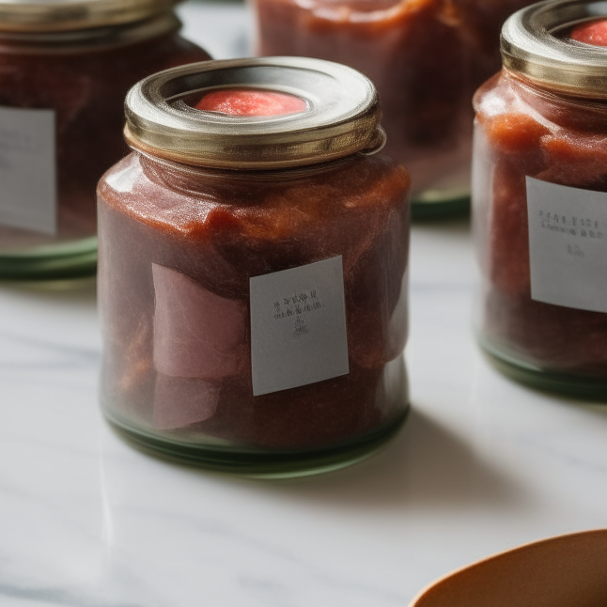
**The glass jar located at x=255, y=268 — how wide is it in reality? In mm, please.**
70

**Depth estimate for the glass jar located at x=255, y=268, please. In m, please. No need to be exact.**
0.58

